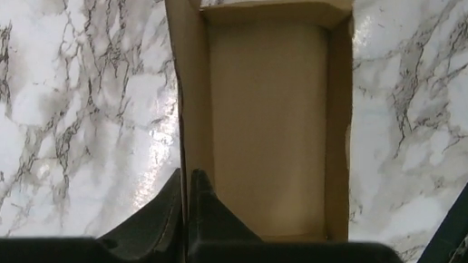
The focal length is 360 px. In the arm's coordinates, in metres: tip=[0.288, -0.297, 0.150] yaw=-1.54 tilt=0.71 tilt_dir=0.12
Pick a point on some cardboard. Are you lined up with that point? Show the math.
Cardboard: pixel (264, 67)
Going straight down, the gripper lands at: (209, 130)
Gap right in the image ≈ 0.039 m
Gap up in the image ≈ 0.045 m
Image right, in the arm's axes = (cos(yaw), sin(yaw)) = (cos(-1.54), sin(-1.54)) = (0.031, -1.000)
Image up, in the arm's axes = (-sin(yaw), cos(yaw)) = (1.000, 0.031)
Move = gap right · image right + gap up · image up = 0.039 · (0.031, -1.000) + 0.045 · (1.000, 0.031) = (0.046, -0.038) m
Goal = tip + move = (0.288, -0.297) + (0.046, -0.038) = (0.334, -0.335) m
Length of the move = √(0.046² + (-0.038)²) = 0.060 m
Lined up (within 0.02 m)? 0.060 ≥ 0.02, so no
